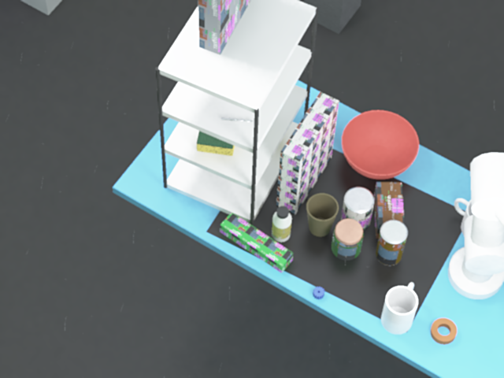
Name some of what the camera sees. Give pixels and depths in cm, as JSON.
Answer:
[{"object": "cup", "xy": [321, 213], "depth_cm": 340.6}, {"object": "mug", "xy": [399, 309], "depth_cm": 329.2}]

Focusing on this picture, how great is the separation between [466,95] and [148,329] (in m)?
1.380

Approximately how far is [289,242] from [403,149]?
0.402 metres

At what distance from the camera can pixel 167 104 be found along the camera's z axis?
3.169 m

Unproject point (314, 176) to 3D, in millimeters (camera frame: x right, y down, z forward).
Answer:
(159, -31, 3433)

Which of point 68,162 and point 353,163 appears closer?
point 353,163

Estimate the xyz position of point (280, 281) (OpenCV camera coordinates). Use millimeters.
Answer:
(71, 228, 3330)

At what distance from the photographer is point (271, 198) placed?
3.451m

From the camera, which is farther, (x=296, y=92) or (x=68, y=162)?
(x=68, y=162)

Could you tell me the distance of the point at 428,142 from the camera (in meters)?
4.526

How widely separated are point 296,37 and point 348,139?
19.78 inches

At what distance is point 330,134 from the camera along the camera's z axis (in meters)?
3.375

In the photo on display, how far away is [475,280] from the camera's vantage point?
3.291m

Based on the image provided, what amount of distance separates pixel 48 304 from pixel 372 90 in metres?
1.329

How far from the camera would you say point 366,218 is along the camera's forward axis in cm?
334.8

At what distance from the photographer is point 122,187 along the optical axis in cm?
345.8

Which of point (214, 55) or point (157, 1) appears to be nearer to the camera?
point (214, 55)

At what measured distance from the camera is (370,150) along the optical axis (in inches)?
138.81
